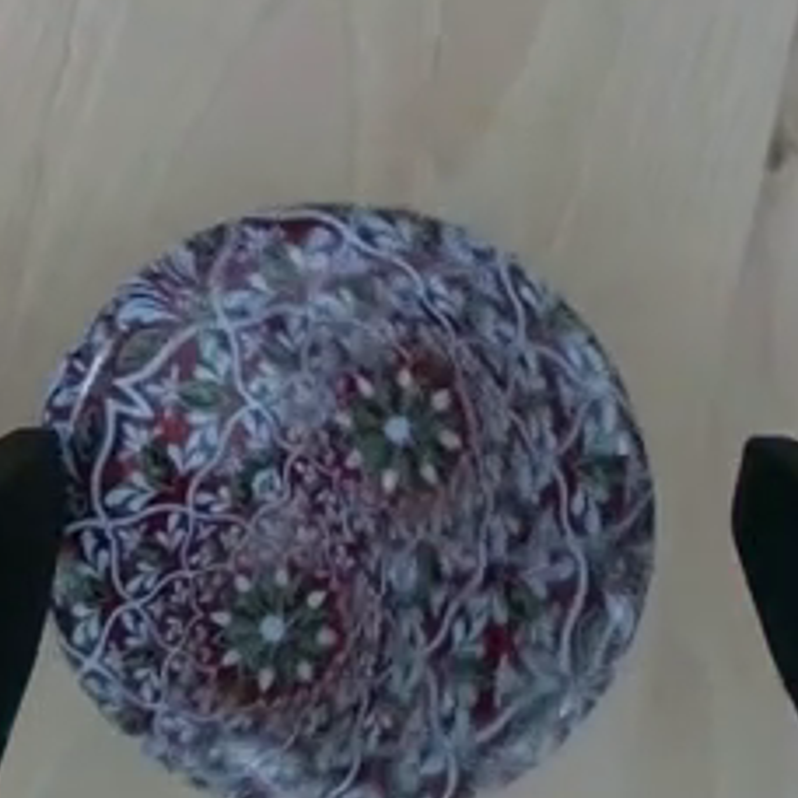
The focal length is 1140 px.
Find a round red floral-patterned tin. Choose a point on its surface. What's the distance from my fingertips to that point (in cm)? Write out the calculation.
Where the fingertips would meet: at (395, 482), depth ~ 11.0 cm
Round red floral-patterned tin: at (355, 572), depth ~ 10.1 cm
Forward = object depth - fingertip depth = 10.1 - 11.0 = -0.9 cm
Right of the fingertips ~ -0.4 cm
Down from the fingertips ~ 0.7 cm
Distance = sqrt(forward**2 + right**2 + down**2) = sqrt((-0.9)**2 + (-0.4)**2 + 0.7**2) = 1.2 cm
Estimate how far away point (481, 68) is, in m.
0.148
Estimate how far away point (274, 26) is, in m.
0.146
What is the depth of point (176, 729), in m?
0.102
